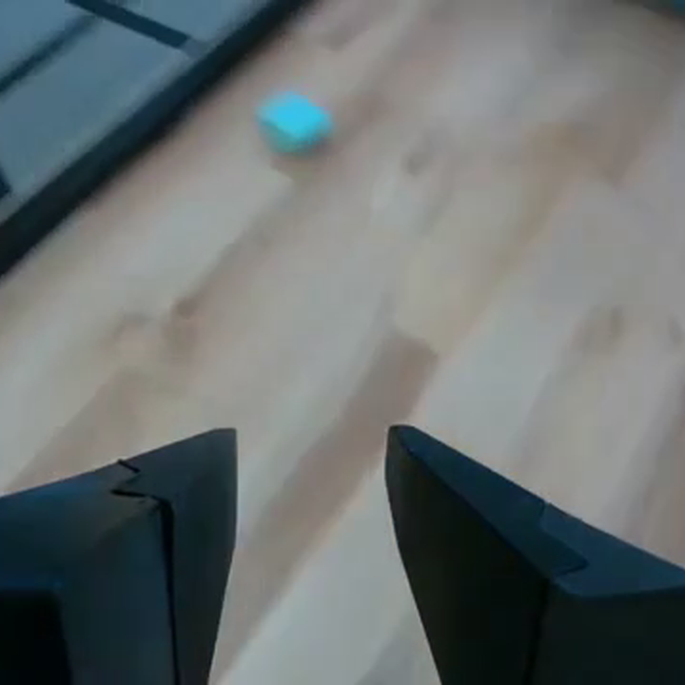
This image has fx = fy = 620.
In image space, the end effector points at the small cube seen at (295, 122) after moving up.
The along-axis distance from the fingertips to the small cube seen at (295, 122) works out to 29.3 cm.
